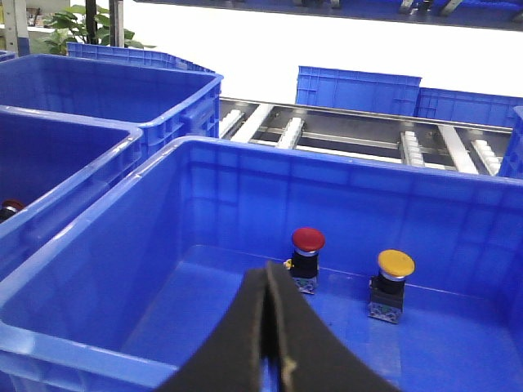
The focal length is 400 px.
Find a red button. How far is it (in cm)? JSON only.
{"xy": [307, 238], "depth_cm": 45.1}
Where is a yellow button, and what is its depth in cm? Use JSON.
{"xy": [396, 263], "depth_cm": 41.9}
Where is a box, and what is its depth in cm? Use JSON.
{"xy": [135, 283], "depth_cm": 40.8}
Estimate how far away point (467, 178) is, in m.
0.420
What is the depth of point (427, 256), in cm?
47.1
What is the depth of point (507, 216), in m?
0.427
